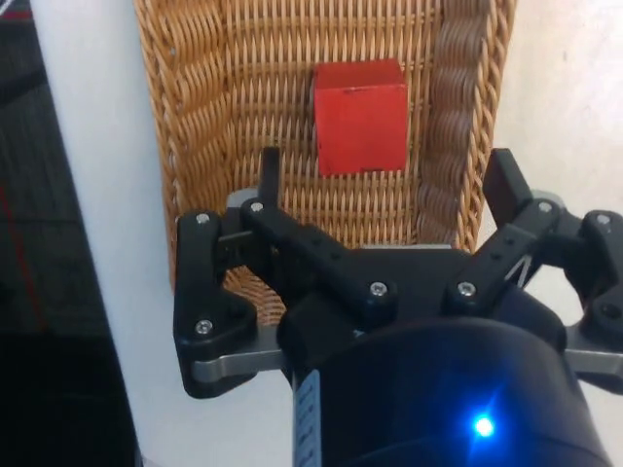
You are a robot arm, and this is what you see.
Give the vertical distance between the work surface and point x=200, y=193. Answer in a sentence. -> Its height is 4.2 centimeters.
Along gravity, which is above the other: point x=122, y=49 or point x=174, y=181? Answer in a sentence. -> It's point x=174, y=181.
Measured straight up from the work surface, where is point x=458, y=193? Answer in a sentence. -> Its height is 6.0 centimeters.
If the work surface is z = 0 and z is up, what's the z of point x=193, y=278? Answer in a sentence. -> It's 24.6 centimeters up.
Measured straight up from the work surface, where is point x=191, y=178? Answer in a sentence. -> Its height is 4.9 centimeters.
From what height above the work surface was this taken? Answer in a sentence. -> It's 37.6 centimeters up.
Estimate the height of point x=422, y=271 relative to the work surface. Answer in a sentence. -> It's 24.8 centimeters up.
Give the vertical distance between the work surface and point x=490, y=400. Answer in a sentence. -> Its height is 29.8 centimeters.
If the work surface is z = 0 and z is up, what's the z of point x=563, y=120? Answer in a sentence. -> It's 0.0 centimeters up.
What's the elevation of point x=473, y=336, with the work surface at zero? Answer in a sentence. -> It's 28.3 centimeters up.
